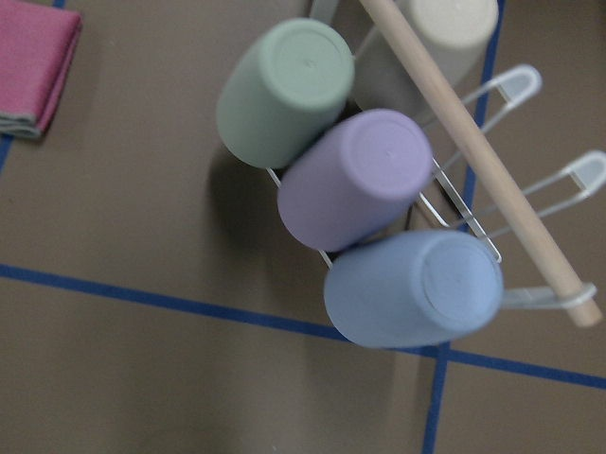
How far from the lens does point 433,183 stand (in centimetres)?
39.3

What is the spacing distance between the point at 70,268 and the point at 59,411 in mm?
110

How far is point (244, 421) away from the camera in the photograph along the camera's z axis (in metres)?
0.347

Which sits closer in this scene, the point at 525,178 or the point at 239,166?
the point at 239,166

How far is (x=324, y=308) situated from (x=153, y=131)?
21.0 cm

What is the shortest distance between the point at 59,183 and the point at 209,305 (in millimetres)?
160

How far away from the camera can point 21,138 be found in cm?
36.3

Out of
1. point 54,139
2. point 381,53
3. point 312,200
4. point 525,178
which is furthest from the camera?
point 525,178

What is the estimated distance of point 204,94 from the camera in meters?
0.386

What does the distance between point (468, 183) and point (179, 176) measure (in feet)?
0.844

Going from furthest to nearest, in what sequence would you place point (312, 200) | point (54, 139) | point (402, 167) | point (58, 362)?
point (54, 139)
point (58, 362)
point (312, 200)
point (402, 167)

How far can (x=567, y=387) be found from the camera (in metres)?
0.380

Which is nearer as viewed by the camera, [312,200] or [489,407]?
[312,200]

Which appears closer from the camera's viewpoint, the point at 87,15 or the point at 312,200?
the point at 312,200

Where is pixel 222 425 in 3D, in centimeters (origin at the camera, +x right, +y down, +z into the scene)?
(-6.3, 15.8, 34.5)

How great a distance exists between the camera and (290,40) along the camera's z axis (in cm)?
22.9

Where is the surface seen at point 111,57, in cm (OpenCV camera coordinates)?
(-16.8, -14.8, 38.2)

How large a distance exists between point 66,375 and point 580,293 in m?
0.353

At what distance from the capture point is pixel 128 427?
33.8cm

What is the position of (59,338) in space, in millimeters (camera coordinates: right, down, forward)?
(-191, 89, 342)

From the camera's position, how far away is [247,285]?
36.4 cm

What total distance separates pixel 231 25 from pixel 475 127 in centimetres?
27.0

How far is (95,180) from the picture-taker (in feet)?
1.194
